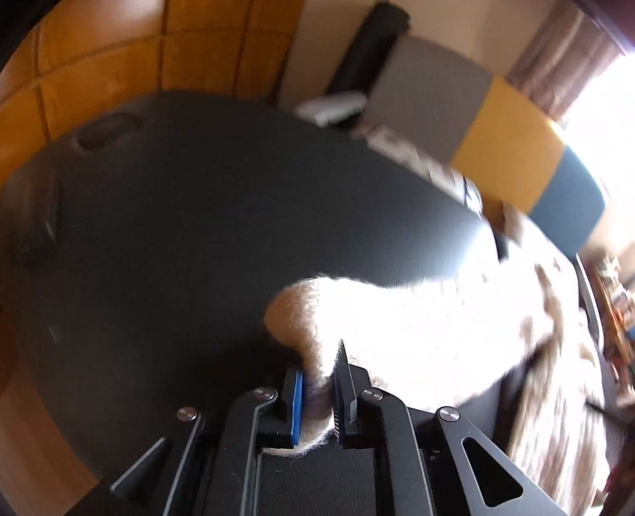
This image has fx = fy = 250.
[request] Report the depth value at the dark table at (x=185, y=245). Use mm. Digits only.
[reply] 190
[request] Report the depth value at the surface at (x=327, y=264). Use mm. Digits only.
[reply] 216
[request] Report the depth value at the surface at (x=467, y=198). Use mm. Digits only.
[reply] 619
